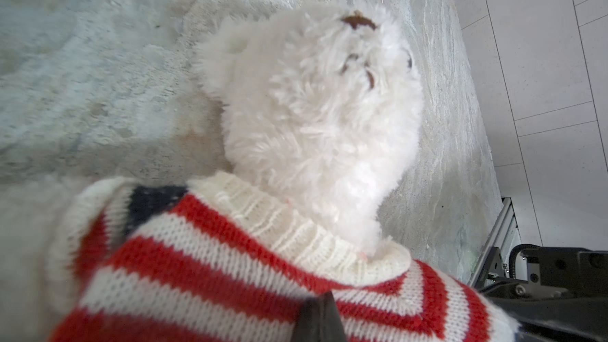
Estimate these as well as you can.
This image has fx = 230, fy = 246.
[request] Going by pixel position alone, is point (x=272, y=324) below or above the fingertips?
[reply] Below.
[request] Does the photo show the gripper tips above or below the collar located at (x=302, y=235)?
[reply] Below.
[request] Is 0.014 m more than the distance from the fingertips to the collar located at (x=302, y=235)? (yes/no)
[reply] No.
